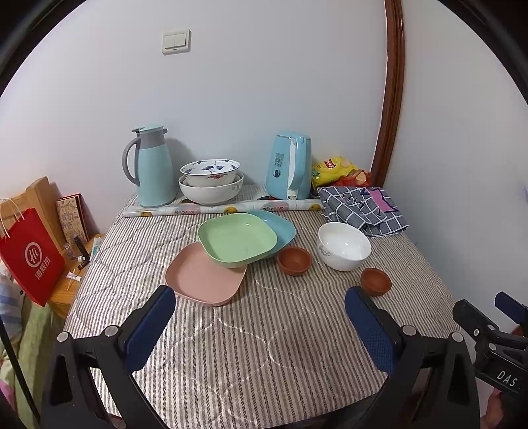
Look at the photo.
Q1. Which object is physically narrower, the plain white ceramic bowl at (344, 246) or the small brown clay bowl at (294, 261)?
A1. the small brown clay bowl

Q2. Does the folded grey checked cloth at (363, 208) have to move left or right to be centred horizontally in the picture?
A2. left

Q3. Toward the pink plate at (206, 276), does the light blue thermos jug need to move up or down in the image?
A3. down

